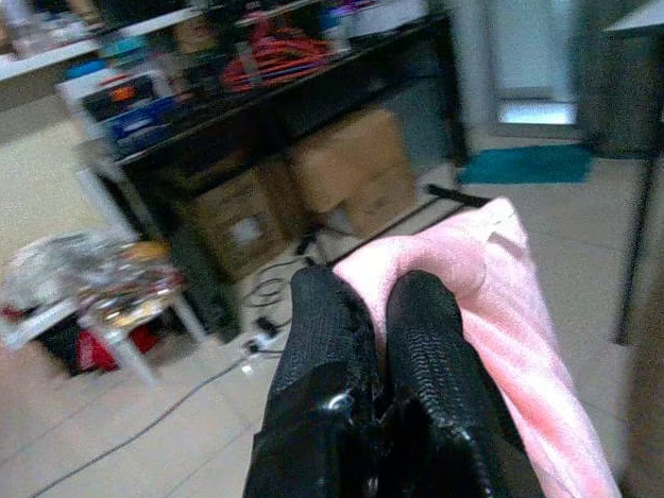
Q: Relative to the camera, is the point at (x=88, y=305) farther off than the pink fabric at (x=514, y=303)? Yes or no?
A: yes
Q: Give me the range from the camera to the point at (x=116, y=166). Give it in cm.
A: 109.1 cm
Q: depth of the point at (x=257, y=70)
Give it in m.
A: 1.159 m
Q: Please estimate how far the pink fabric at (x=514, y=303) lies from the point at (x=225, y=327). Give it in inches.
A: 52.4 in
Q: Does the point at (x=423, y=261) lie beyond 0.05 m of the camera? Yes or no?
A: yes
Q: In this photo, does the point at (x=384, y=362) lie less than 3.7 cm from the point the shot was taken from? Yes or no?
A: no
